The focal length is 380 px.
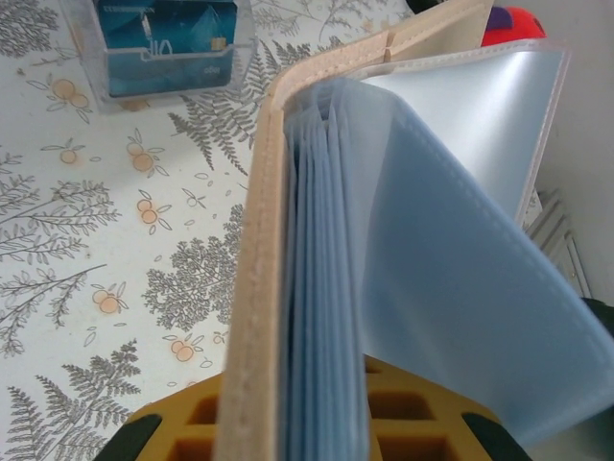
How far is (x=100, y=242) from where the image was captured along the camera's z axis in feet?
0.772

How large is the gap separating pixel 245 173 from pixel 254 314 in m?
0.253

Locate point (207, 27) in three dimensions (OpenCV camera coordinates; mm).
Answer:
(-62, -133, 245)

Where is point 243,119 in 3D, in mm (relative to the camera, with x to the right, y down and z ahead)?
(-48, -89, 302)

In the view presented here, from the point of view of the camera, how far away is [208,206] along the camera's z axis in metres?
0.278

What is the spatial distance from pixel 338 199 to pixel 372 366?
3.7cm

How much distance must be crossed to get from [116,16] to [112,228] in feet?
0.403

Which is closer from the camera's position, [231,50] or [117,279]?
[117,279]

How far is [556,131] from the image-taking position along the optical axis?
612mm

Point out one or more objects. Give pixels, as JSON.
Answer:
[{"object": "floppy sleeves", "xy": [451, 288]}]

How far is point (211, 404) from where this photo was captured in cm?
6.8

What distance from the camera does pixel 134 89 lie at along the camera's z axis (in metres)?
0.244

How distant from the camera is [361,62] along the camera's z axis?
92 mm

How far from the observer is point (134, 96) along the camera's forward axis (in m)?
0.250

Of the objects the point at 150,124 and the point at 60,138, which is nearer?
the point at 60,138

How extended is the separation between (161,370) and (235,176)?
147 mm

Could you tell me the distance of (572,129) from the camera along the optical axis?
59.6cm

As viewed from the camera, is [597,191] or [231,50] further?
[597,191]
